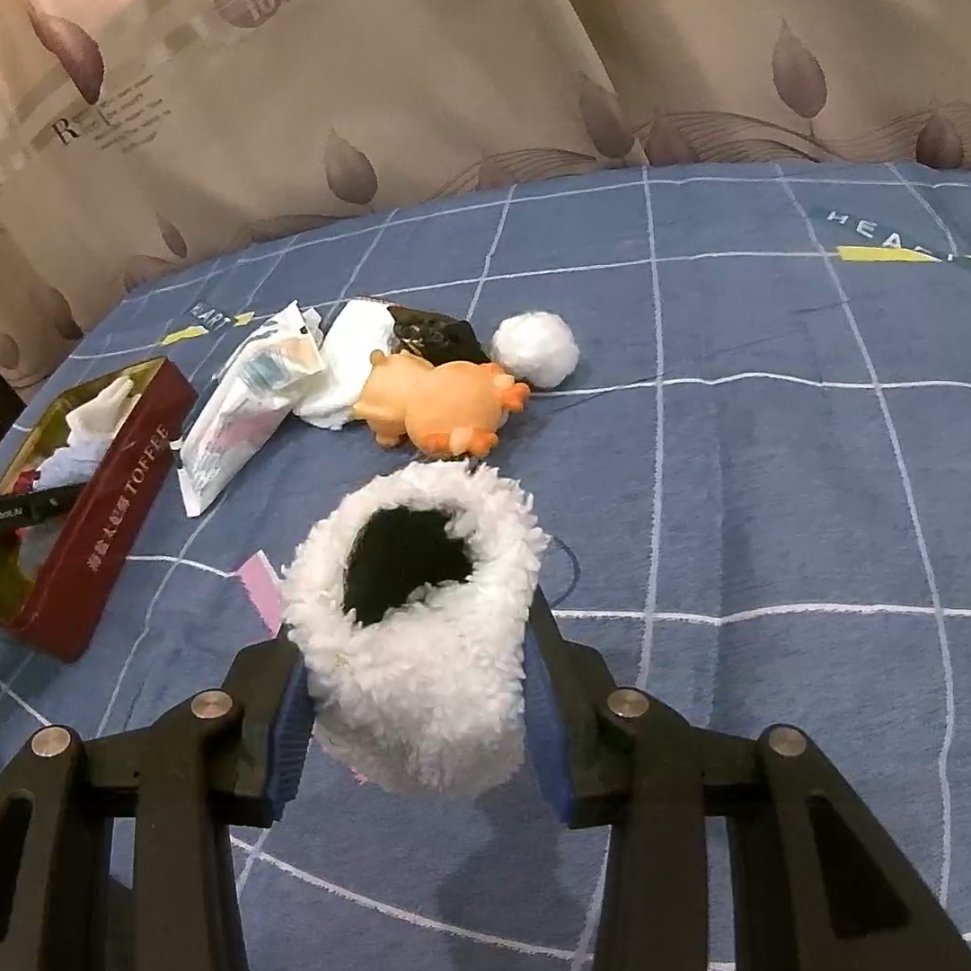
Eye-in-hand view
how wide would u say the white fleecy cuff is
approx. 4.9 cm

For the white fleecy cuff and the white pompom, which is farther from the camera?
the white pompom

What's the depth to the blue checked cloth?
approx. 18.0 cm

